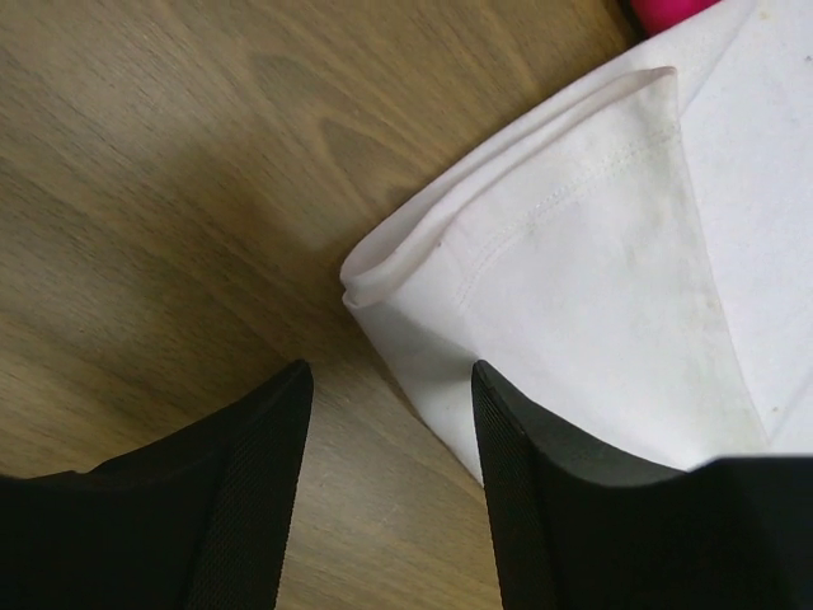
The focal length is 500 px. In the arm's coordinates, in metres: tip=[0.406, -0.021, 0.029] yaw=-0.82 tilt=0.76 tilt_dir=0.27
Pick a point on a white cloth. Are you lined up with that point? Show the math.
White cloth: at (551, 259)
Spot straight below the gripper: (374, 361)
Gap right in the image ≈ 0.063 m
Gap up in the image ≈ 0.031 m
Image right, in the arm's axes = (cos(yaw), sin(yaw)) = (cos(-0.82), sin(-0.82)) = (0.682, -0.731)
Image up, in the arm's axes = (-sin(yaw), cos(yaw)) = (0.731, 0.682)
Move = gap right × image right + gap up × image up = 0.063 × (0.682, -0.731) + 0.031 × (0.731, 0.682) = (0.066, -0.025) m
Target = tip + move = (0.406, -0.021) + (0.066, -0.025) = (0.472, -0.046) m
Distance to move = √(0.066² + (-0.025)²) = 0.071 m
Lined up (within 0.02 m)? 0.071 ≥ 0.02, so no
